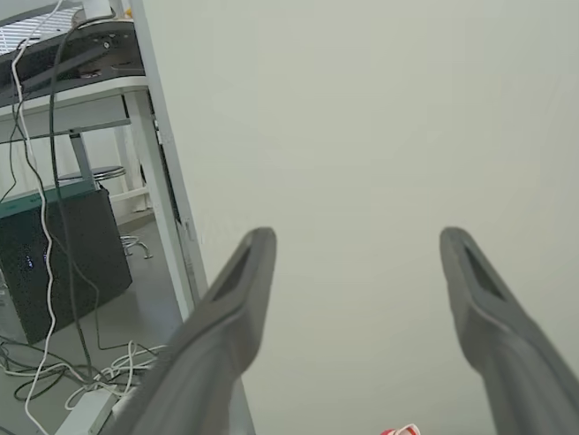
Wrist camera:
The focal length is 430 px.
<question>How far are the surface at <303, 329> and the desk leg at <154, 176> from each other in inches?</question>
<answer>19.5 inches</answer>
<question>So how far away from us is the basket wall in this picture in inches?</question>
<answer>can't see any basket wall</answer>
<question>Need the closer of the surface at <297, 14> and the surface at <270, 173> to the camera.</question>
<answer>the surface at <297, 14></answer>
<question>Tell me how far into the scene the computer tower sits, measured from the camera. In inches, please.</question>
<answer>75.0 inches</answer>
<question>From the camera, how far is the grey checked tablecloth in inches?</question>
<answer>can't see any grey checked tablecloth</answer>
